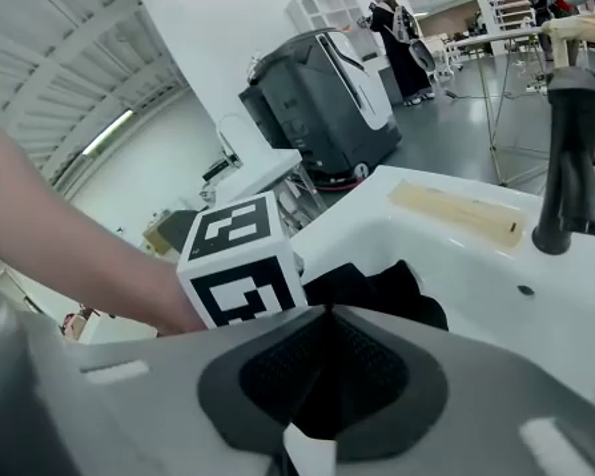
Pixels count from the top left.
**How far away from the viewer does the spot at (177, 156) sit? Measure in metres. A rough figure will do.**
4.05m.

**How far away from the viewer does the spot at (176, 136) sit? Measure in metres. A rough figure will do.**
3.85m.

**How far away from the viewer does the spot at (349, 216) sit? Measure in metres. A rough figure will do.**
0.37m.

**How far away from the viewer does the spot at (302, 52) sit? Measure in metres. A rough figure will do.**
0.91m.

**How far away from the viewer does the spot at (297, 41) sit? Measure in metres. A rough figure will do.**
0.88m.

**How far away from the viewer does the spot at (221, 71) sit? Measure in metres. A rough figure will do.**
1.22m.

